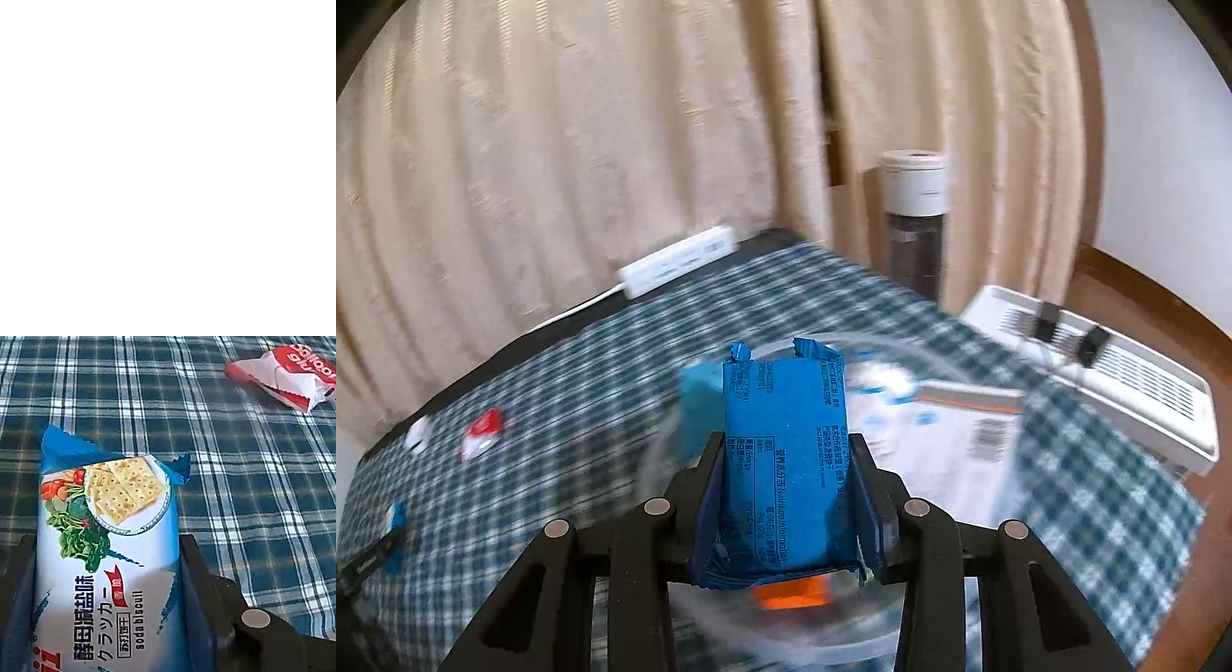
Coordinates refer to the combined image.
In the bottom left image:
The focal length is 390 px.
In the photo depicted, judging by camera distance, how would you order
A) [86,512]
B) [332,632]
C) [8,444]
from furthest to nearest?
1. [8,444]
2. [332,632]
3. [86,512]

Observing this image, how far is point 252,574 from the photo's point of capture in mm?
170

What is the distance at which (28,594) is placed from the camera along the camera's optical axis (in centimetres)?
9.5

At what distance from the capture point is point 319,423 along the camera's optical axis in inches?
9.46

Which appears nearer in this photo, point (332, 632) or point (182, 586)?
point (182, 586)

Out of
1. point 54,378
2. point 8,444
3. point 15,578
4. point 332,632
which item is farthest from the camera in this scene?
point 54,378

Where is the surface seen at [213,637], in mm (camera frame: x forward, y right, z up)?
(80, 10, -29)

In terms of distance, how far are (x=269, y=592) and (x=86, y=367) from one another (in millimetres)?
169

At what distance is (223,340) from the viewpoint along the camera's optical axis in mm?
275

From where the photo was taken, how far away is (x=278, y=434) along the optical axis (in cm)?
22.5

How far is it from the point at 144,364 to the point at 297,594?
0.547ft

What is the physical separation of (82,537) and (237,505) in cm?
10.0

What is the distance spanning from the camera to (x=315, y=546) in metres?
0.184

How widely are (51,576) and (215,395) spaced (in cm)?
17.0

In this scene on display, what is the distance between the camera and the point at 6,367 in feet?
0.704

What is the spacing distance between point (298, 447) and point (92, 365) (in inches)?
5.43

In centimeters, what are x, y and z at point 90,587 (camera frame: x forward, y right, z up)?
(10.2, -2.0, -2.3)

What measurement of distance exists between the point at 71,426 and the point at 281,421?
0.421ft

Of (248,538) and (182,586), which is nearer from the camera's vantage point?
(182,586)

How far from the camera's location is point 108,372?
229 millimetres

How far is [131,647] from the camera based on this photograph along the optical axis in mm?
96

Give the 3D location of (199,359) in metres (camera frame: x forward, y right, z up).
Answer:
(0.252, 0.024, 0.098)

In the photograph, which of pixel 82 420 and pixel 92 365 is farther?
pixel 92 365
